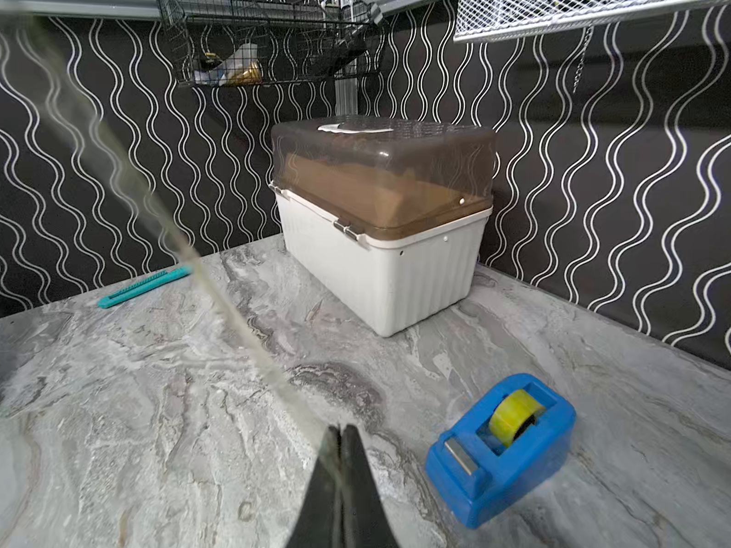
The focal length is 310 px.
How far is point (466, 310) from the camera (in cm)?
43.7
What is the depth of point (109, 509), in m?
0.245
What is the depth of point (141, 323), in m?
0.453
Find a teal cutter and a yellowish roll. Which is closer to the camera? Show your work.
Teal cutter: pixel (161, 278), depth: about 54.1 cm
Yellowish roll: pixel (517, 411), depth: about 23.4 cm
Comparison: 23.4 < 54.1
Answer: yellowish roll
